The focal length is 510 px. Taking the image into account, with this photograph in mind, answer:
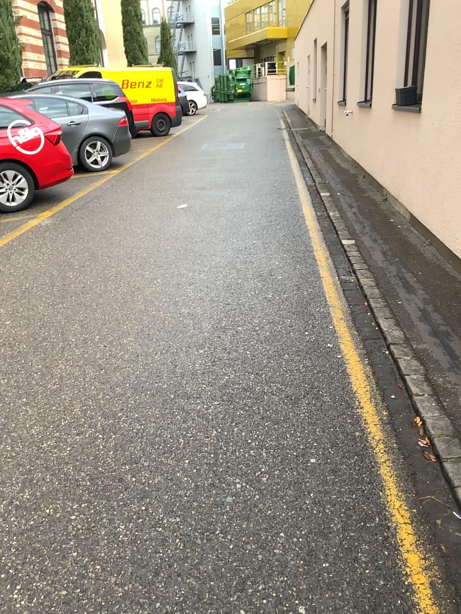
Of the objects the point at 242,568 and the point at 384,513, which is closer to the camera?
the point at 242,568

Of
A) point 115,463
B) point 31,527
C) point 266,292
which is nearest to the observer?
point 31,527

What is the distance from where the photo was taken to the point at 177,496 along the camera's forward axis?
2008 millimetres

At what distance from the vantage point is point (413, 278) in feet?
12.8

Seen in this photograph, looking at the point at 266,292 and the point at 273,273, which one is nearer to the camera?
the point at 266,292

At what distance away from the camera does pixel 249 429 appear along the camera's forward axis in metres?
2.39

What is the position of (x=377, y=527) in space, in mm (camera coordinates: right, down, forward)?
(536, 827, 1853)

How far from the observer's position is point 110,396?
2666 mm

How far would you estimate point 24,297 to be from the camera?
154 inches

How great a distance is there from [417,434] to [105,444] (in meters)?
1.42

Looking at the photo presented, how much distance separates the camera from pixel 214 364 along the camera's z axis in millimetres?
2939

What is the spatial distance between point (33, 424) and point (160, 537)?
97 cm

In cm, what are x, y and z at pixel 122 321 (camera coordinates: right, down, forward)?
(-73, 14, 347)

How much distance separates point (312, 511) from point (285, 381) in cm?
91

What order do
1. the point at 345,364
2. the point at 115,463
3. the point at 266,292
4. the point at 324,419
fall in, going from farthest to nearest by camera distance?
the point at 266,292, the point at 345,364, the point at 324,419, the point at 115,463

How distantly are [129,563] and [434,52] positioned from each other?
14.4 feet

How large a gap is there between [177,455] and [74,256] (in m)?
2.99

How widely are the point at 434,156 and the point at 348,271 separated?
1278 millimetres

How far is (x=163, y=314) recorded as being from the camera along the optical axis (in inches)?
140

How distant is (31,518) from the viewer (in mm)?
1919

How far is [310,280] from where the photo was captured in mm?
4141

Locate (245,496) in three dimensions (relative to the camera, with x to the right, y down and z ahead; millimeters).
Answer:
(61, 770, 2000)

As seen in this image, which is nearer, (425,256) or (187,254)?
(425,256)
